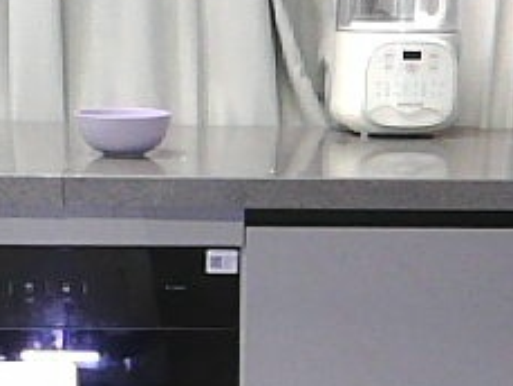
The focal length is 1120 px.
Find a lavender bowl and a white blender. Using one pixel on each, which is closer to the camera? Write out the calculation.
Lavender bowl: pixel (126, 129), depth ≈ 152.1 cm
White blender: pixel (395, 28), depth ≈ 171.2 cm
Compare the depths: 152.1 < 171.2
Closer to the camera: lavender bowl
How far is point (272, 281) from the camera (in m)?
1.393
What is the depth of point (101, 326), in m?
1.399
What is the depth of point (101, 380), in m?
1.428
